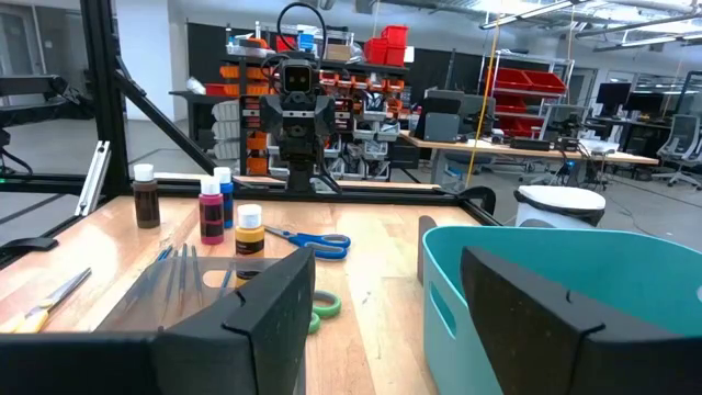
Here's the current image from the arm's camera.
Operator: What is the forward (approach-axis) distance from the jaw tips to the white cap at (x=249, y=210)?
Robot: Approx. 30.0 centimeters
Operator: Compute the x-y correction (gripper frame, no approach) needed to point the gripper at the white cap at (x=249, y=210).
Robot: Left: 13.7 centimeters / down: 10.6 centimeters
